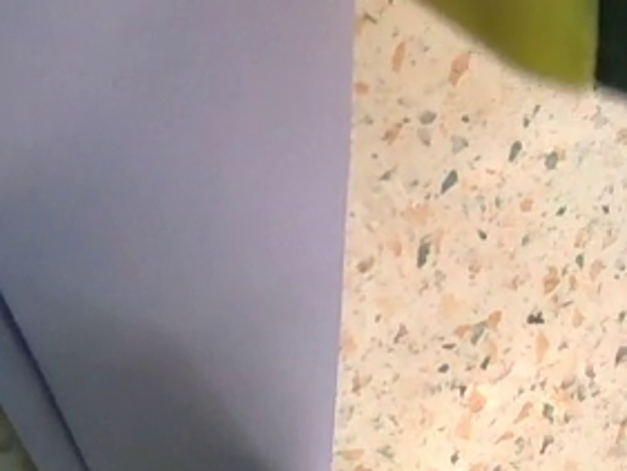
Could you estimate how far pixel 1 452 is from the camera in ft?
0.245

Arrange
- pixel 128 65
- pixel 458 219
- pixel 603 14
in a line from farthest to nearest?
pixel 458 219 > pixel 128 65 > pixel 603 14

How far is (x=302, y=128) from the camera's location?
84 millimetres

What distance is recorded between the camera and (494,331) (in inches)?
4.19

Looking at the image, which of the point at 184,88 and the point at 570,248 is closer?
the point at 184,88

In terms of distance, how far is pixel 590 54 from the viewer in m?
0.049

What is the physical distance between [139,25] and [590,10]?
0.126 ft

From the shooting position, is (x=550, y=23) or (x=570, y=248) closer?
(x=550, y=23)

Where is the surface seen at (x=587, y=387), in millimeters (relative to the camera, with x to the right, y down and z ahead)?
(37, 21, 120)

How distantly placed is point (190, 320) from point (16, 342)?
0.016 meters

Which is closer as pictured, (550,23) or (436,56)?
(550,23)

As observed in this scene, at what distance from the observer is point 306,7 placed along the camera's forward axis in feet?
0.264

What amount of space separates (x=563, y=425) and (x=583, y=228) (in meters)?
0.027

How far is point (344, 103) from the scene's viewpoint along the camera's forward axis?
8.6 centimetres

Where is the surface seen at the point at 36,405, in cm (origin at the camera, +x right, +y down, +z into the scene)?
(-2.4, 1.5, 7.5)

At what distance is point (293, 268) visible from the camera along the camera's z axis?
0.285ft

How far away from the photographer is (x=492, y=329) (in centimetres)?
10.6

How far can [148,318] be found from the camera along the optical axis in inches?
3.10

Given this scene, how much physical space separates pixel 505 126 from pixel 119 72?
47 mm

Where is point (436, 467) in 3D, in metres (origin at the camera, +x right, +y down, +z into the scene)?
(0.015, 0.028, 0.107)

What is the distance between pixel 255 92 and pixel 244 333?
0.023 meters

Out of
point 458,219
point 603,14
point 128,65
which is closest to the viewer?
point 603,14
